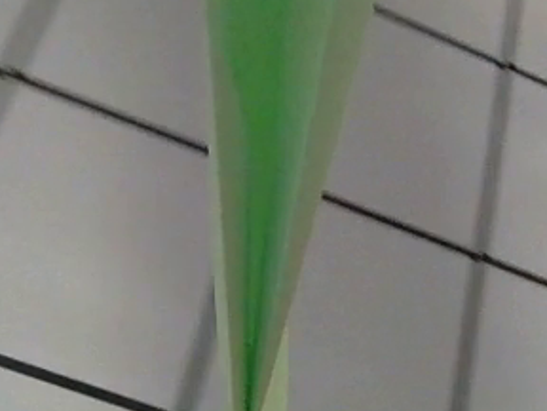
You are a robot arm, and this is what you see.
### point (481, 221) further from lens than point (44, 406)
(Y/N)
Y

### point (61, 229) further from lens than point (392, 128)
(Y/N)
N

### point (544, 305) further from lens than point (158, 398)
(Y/N)
Y

### How far back from the lens is point (25, 234)?
10.0 inches

